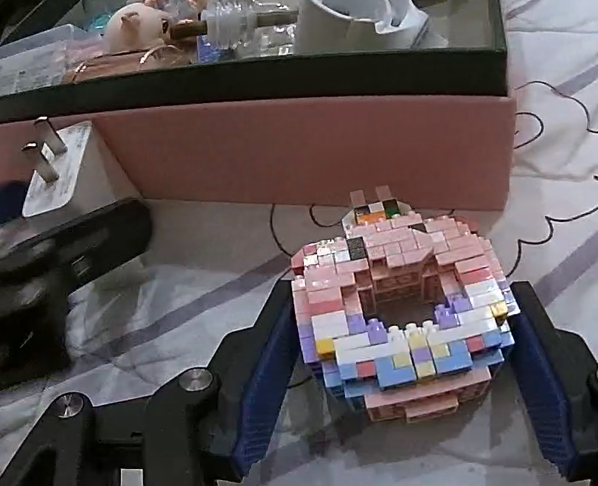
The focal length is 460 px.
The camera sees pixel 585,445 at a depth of 58 millimeters.
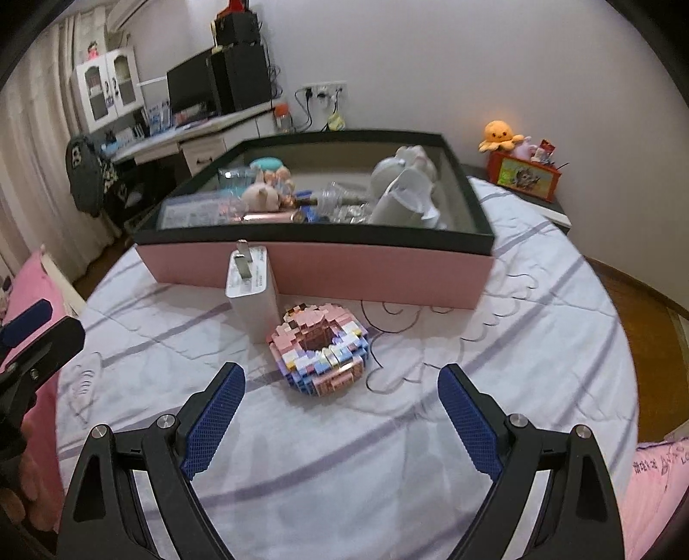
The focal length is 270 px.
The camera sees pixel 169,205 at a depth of 199 millimeters.
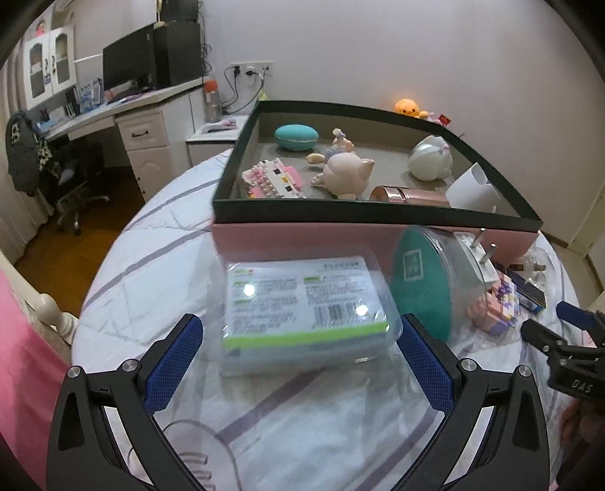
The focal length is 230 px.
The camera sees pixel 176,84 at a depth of 815 millimeters.
